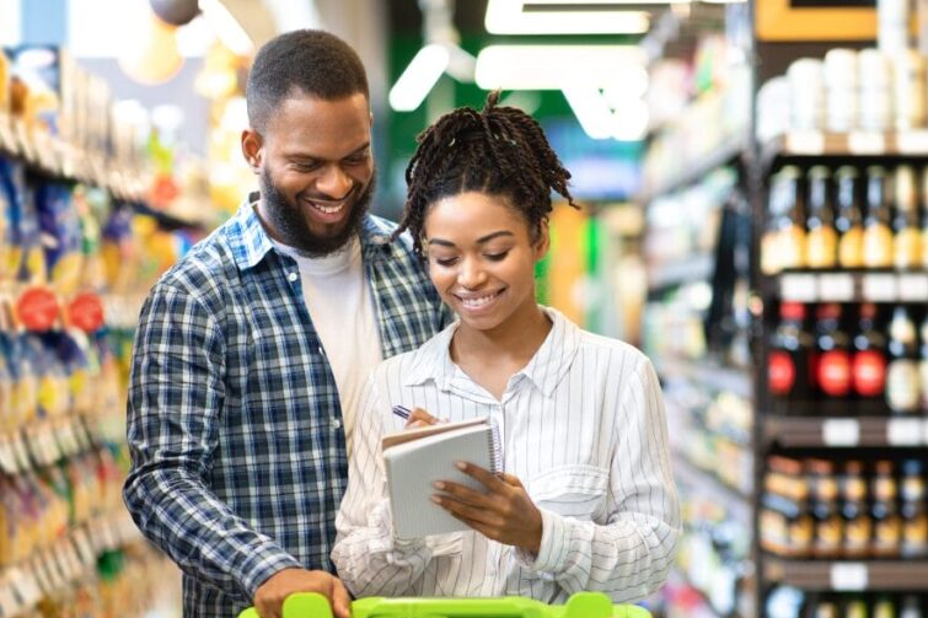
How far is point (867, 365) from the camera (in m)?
5.137
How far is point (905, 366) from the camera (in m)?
5.102
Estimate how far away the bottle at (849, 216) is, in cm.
517.6
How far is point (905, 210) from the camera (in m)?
5.117
